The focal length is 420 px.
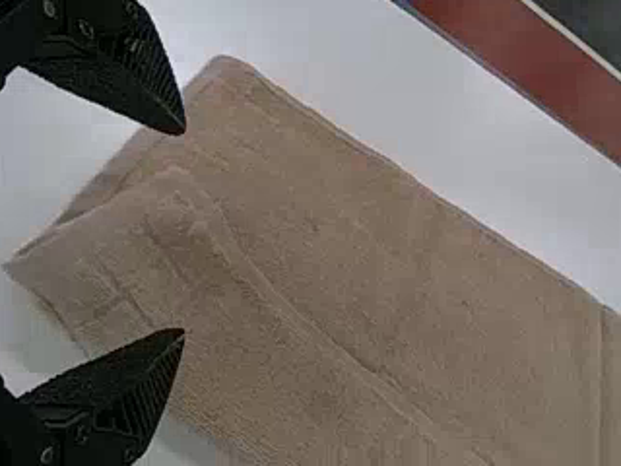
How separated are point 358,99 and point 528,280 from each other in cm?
22.1

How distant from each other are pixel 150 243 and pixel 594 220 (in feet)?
1.446

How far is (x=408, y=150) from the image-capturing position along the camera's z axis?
37.1cm

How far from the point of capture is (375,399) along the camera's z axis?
0.864 feet

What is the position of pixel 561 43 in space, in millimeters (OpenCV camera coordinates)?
(1557, -1175, 2452)

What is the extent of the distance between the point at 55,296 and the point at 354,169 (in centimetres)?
21.6

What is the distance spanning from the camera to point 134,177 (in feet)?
0.890

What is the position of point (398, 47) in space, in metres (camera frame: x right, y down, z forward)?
(0.092, -0.193, 0.429)

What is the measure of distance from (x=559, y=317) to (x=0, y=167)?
0.419m

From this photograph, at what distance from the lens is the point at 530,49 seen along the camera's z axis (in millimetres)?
2262

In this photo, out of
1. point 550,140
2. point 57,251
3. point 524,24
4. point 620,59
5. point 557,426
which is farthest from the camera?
point 620,59

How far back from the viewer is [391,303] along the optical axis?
0.297 meters

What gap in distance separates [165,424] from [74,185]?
146 mm

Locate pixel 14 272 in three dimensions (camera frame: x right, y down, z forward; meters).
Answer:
(-0.152, 0.021, 0.230)

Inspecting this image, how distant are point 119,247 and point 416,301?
19.9 cm

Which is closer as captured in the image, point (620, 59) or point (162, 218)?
point (162, 218)

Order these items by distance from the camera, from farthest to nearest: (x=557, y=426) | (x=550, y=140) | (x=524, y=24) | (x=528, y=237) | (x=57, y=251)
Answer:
(x=524, y=24) → (x=550, y=140) → (x=528, y=237) → (x=557, y=426) → (x=57, y=251)

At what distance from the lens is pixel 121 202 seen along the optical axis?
0.856ft

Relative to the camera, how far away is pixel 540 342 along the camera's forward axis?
331 millimetres

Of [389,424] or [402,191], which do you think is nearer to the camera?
[389,424]

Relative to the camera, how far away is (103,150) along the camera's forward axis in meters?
0.274

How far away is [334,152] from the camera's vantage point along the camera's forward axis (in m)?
0.338

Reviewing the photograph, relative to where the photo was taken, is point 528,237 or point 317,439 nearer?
point 317,439
